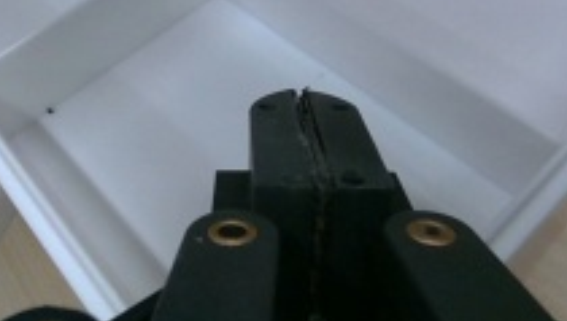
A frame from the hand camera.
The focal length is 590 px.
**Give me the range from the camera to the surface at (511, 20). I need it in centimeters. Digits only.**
15.3

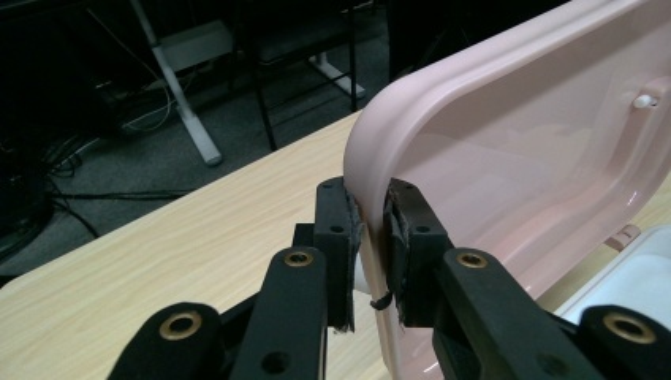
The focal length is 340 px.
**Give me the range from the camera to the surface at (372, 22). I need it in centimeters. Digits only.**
232.4

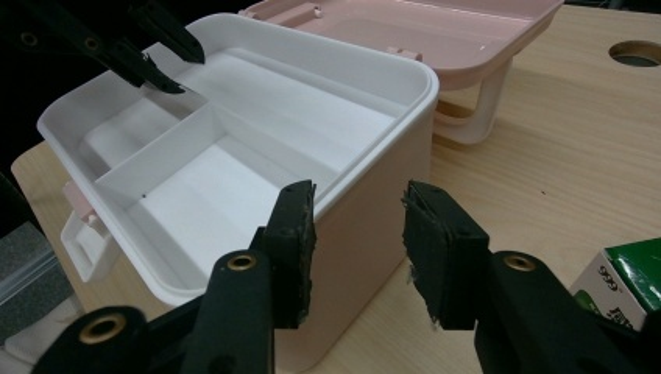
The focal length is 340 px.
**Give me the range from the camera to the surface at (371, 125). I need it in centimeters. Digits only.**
18.8

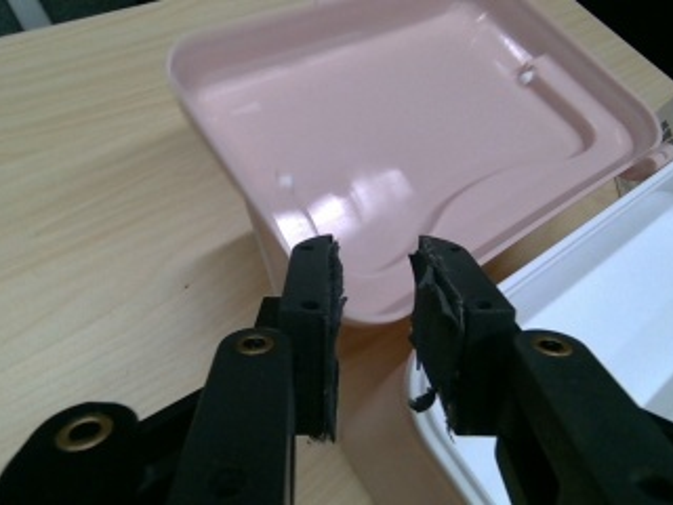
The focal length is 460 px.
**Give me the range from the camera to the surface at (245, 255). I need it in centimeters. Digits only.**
29.4

